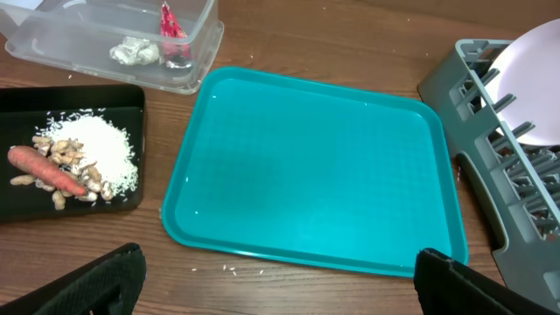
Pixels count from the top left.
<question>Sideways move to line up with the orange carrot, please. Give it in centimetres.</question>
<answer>Left by 30.7 cm</answer>
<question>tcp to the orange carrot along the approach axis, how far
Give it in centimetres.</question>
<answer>Around 23.3 cm</answer>
